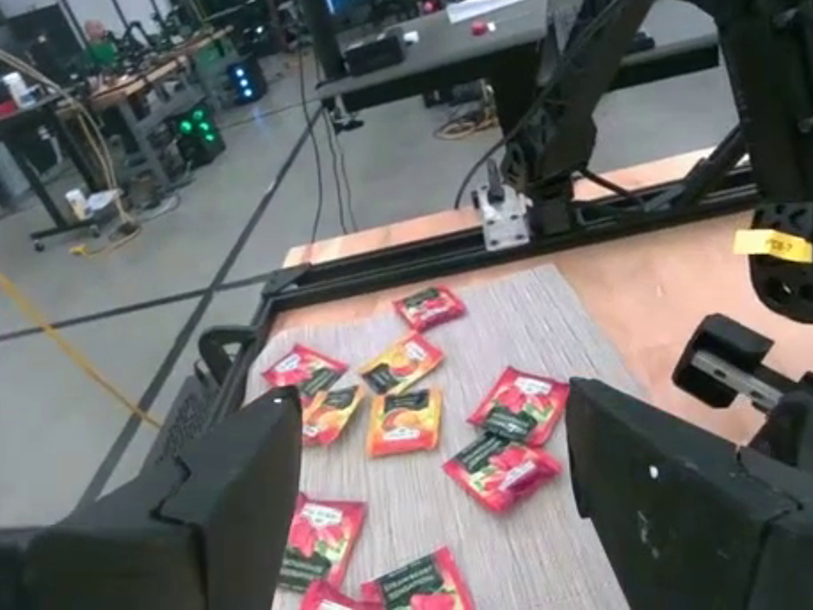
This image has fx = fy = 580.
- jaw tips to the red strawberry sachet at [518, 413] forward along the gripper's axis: 0.313 m
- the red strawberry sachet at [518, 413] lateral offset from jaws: 0.106 m right
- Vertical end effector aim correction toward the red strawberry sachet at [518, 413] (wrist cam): down
